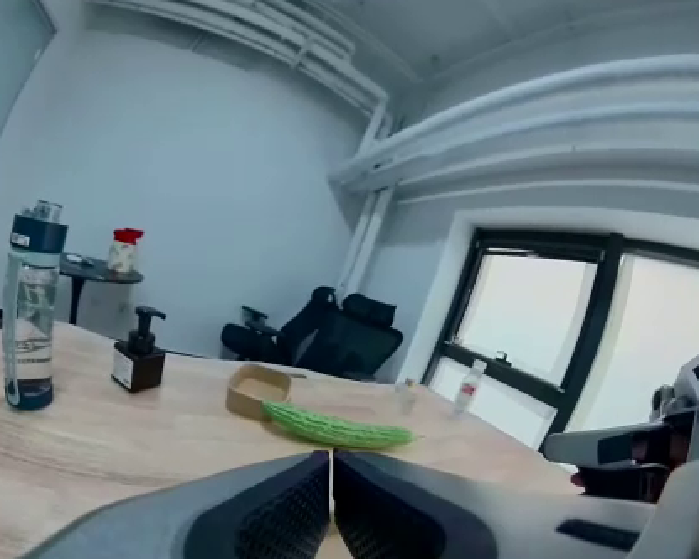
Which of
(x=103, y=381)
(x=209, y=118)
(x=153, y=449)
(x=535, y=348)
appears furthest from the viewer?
(x=209, y=118)

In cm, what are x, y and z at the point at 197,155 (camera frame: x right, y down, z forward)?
(-112.9, -100.3, 171.0)

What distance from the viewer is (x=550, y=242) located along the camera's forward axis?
54.07 inches

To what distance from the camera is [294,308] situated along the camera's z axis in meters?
2.222

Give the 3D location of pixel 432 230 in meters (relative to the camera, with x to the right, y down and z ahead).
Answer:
(0.600, -0.360, 1.844)

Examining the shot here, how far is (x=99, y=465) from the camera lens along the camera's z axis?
148mm

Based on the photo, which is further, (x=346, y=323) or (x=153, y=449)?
(x=346, y=323)

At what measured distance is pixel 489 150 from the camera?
1274 mm

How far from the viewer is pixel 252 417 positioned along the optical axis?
372 millimetres

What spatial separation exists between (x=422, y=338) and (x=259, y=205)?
5.315 feet

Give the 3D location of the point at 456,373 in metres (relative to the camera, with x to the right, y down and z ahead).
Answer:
(0.727, 0.607, 1.579)

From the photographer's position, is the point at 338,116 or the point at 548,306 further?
the point at 338,116

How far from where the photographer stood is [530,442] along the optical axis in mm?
1048

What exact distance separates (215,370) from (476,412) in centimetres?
152.0

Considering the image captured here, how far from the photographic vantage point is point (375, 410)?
602 mm

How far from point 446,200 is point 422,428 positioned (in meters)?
1.670

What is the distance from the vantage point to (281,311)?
2.159 metres

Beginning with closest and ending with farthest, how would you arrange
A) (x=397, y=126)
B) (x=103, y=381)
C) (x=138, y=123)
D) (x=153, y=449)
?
1. (x=153, y=449)
2. (x=103, y=381)
3. (x=138, y=123)
4. (x=397, y=126)

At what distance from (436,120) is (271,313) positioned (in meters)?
1.815

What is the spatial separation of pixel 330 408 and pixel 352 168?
194.1 centimetres

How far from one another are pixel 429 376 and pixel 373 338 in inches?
23.94

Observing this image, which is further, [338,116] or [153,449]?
[338,116]

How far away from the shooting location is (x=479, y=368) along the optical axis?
0.767 m
